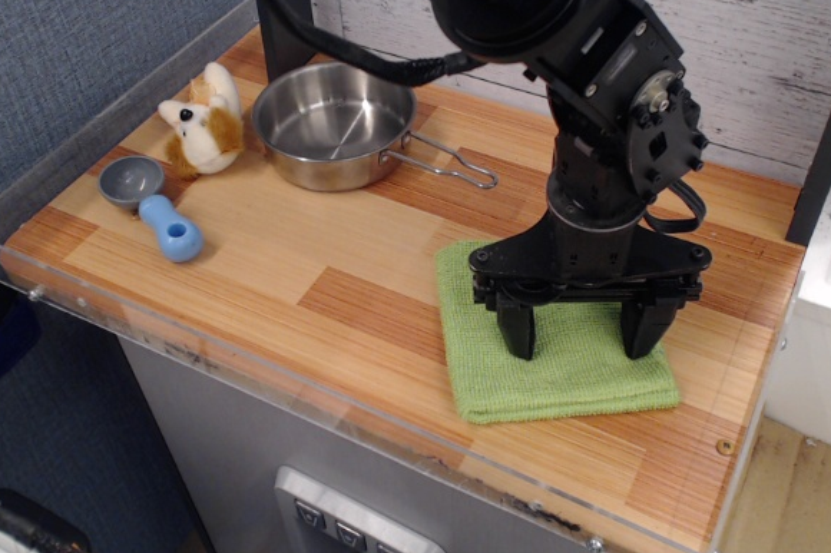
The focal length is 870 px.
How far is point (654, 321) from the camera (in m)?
0.388
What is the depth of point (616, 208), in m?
0.327
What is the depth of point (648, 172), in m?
0.306
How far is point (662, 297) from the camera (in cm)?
37.8
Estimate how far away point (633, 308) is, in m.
0.423
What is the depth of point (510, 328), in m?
0.395
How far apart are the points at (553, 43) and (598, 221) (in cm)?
11.9
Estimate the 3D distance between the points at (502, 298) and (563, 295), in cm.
2.9
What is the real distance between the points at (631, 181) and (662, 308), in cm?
8.3
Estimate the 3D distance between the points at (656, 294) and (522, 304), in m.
0.059
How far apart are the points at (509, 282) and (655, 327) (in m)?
0.070
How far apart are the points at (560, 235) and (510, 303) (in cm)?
4.5
